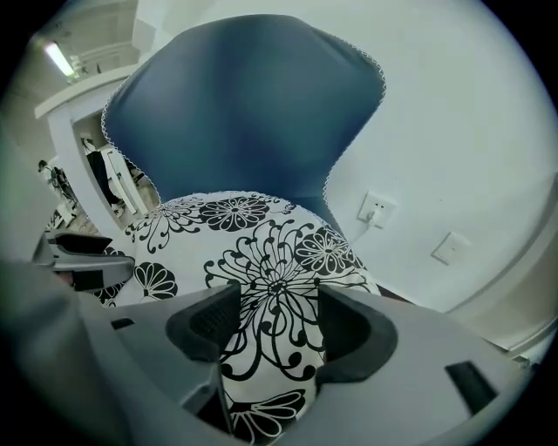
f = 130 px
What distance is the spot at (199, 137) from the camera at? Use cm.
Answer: 16.7cm
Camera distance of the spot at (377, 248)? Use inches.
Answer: 15.0in
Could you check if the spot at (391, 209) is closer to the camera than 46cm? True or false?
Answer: true
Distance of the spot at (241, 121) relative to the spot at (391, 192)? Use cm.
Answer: 37.6cm
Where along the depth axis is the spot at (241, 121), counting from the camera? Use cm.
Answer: 16.2cm
